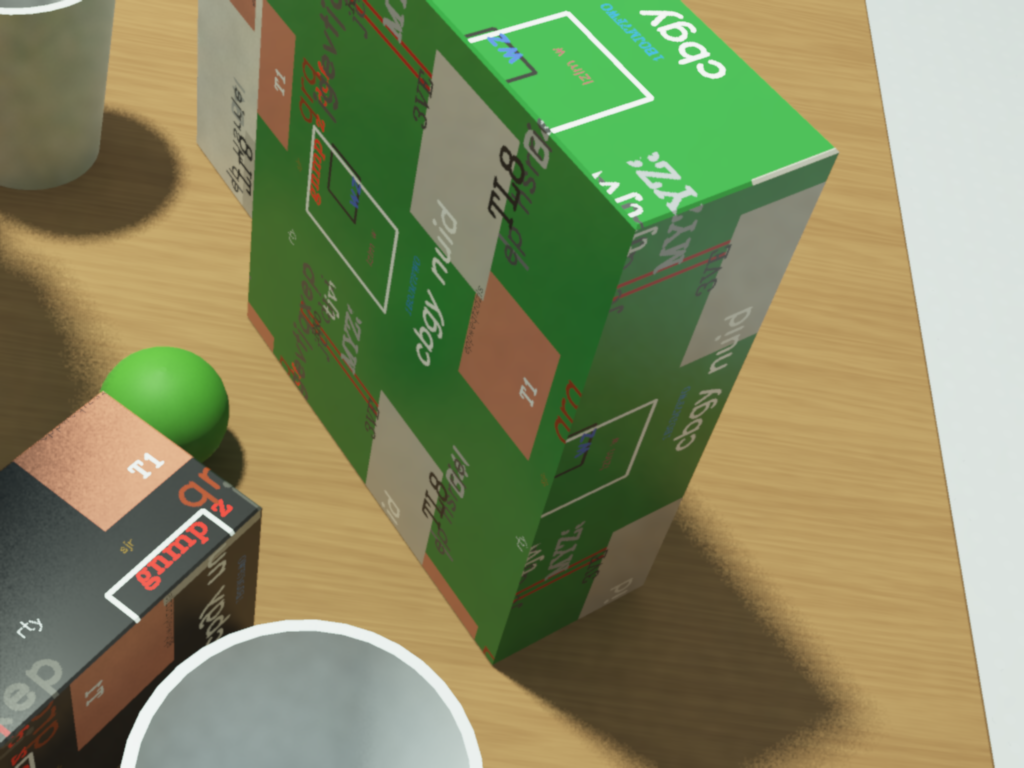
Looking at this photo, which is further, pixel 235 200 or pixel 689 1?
pixel 689 1

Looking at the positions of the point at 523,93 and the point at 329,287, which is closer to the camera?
the point at 523,93

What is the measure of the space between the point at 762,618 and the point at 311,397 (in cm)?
17.5

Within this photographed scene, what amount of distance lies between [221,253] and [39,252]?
6.7 cm

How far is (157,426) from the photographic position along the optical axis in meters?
0.465

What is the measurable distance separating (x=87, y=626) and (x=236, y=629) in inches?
3.00

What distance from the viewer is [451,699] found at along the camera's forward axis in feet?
1.193

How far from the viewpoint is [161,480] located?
0.409 m

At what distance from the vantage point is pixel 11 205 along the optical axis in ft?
1.841

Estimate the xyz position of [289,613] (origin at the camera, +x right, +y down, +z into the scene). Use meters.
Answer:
(-0.071, 0.074, 0.471)

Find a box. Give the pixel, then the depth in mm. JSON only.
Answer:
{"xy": [520, 272], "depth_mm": 368}

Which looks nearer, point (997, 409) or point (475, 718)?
point (475, 718)

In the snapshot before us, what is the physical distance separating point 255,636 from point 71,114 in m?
0.261

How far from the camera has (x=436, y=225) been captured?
1.301 feet

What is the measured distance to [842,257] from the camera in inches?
24.53

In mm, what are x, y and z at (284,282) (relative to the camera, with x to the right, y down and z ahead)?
(-78, -35, 503)

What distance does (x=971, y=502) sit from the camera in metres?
1.429

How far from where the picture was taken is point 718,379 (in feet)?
1.338
